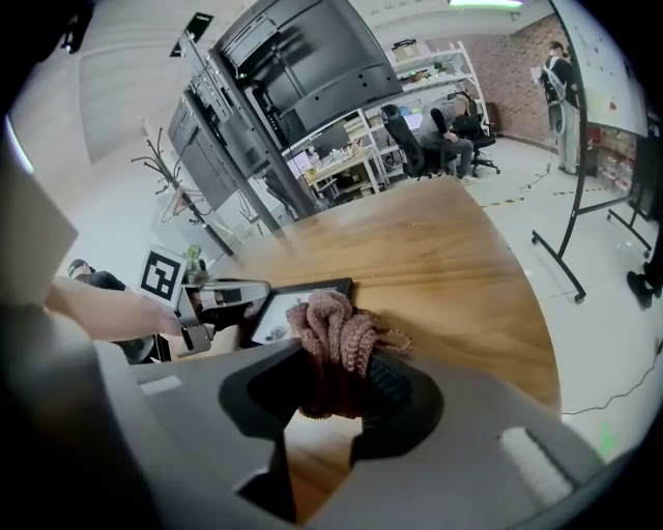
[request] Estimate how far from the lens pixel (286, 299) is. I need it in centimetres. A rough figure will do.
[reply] 23
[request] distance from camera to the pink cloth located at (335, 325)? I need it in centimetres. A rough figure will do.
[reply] 9
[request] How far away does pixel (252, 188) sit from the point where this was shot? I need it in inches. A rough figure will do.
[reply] 22
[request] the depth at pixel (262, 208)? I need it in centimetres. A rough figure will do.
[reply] 61
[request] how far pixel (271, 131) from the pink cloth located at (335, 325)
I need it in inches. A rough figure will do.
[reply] 27
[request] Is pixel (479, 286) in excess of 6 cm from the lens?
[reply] yes
